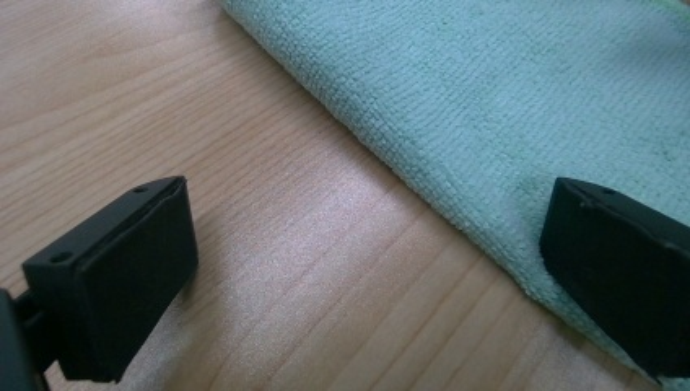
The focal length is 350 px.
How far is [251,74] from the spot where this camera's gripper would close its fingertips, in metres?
0.061

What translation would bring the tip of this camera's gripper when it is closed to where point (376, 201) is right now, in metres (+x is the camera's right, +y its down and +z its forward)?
(-0.001, 0.000, -0.008)

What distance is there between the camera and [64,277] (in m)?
0.053

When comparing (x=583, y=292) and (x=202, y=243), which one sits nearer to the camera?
(x=583, y=292)

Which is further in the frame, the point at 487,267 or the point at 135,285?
the point at 487,267

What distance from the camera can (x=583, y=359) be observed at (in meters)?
0.088

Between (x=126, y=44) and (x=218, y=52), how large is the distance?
0.033 m

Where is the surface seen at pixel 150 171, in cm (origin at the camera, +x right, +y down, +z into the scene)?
(-5.8, -0.7, 10.5)

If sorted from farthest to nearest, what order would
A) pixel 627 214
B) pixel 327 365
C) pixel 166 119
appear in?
pixel 166 119 → pixel 327 365 → pixel 627 214

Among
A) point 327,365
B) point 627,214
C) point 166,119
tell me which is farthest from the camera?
point 166,119

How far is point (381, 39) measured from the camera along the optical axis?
0.099 metres

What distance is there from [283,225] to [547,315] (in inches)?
2.92

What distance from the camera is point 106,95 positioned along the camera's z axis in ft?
0.379

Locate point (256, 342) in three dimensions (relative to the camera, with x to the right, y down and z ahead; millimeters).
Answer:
(-22, 37, 88)

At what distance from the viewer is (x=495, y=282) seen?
0.311ft

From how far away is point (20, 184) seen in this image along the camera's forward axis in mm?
102

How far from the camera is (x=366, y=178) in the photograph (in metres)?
0.106

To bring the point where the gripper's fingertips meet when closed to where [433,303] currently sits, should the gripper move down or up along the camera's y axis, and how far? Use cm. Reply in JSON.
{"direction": "down", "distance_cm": 2.6}

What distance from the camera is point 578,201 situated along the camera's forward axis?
0.073 m

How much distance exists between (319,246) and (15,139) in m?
0.100

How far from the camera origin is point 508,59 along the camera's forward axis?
10.5 cm

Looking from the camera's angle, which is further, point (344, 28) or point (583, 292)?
point (344, 28)

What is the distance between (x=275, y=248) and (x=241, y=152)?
3.3cm

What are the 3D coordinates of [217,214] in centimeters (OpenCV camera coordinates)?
(-3.6, 0.5, 10.1)

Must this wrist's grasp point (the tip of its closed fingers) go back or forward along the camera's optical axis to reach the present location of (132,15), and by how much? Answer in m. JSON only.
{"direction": "forward", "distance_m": 0.018}

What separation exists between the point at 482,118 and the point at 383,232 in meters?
0.041

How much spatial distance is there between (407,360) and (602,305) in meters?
0.044
